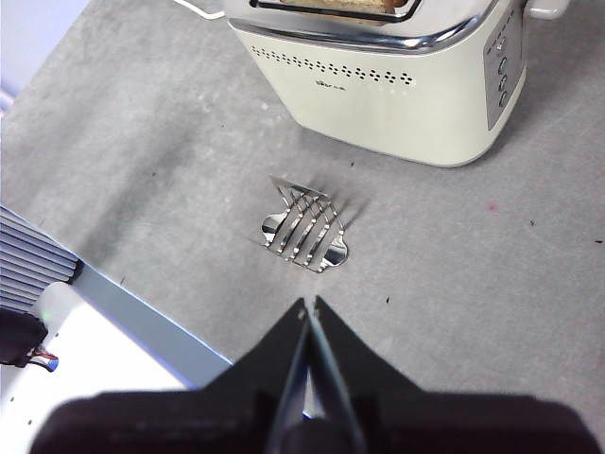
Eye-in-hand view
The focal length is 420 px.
[request] How far is pixel 276,27 from me, looking through this camera?
[reply] 14.0 in
[request] How far is pixel 388,15 from me, looking through this camera?
[reply] 11.8 in
[request] How far is pixel 178,43 from me, looking through this camera?
[reply] 28.6 in
[request] How far is pixel 485,262 from me, looking through this camera?
[reply] 15.4 in
[request] How far is pixel 185,55 from me, looking through this camera?
[reply] 27.8 in
[request] How far is pixel 542,61 from me, looking through this camera?
[reply] 17.7 in
[request] Distance of pixel 216,19 from the lens?
[reply] 28.1 in
